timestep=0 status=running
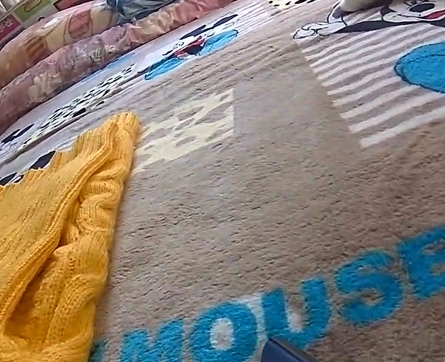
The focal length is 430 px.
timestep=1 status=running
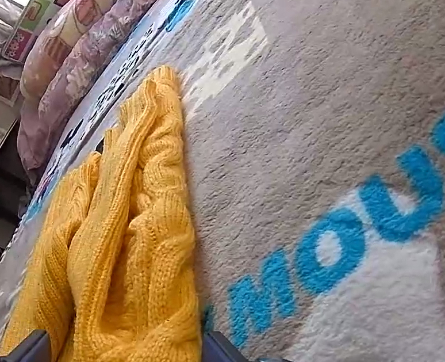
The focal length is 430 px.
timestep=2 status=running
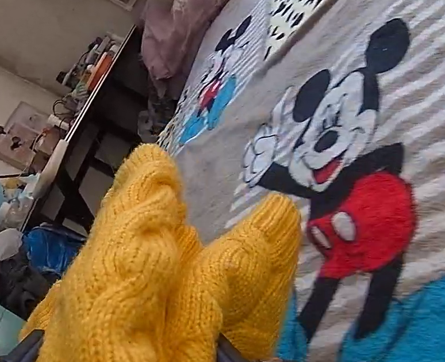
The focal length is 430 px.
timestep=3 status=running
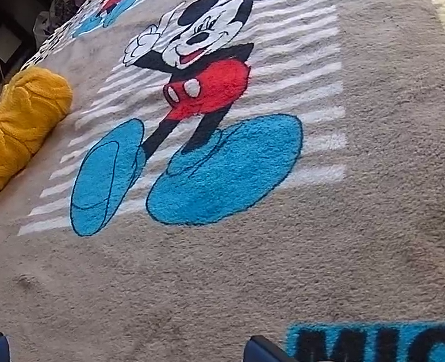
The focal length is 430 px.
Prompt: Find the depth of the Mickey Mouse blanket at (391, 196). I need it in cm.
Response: Its depth is about 20.4 centimetres.

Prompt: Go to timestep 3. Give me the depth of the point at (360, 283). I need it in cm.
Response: 18.3 centimetres.

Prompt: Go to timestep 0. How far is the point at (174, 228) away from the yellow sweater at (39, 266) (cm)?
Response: Around 8.3 centimetres.

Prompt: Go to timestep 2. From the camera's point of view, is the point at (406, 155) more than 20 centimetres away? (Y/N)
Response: Y.

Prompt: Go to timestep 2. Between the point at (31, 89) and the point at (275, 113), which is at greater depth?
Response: The more distant is the point at (31, 89).

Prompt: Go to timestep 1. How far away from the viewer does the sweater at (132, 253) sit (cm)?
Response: 20.5 centimetres.

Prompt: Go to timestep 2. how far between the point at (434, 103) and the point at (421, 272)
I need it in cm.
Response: They're about 11.9 centimetres apart.

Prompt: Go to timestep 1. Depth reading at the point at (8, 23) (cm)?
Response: Approximately 165.6 centimetres.

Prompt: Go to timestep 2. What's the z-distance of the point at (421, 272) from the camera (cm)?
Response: Depth: 20.6 centimetres.

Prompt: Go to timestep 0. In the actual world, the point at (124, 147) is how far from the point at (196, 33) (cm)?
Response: It's about 63.5 centimetres.

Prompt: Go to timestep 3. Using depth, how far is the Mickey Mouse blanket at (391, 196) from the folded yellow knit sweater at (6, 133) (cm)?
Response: My estimate is 43.2 centimetres.

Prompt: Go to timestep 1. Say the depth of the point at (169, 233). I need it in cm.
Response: Somewhere near 20.8 centimetres.

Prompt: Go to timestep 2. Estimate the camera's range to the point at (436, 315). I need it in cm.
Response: Looks like 18.3 centimetres.

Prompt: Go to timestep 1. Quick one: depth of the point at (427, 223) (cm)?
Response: Roughly 11.4 centimetres.

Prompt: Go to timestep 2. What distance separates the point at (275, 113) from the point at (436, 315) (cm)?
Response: 34.5 centimetres

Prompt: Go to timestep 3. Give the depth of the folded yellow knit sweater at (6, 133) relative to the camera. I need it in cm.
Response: Somewhere near 46.3 centimetres.

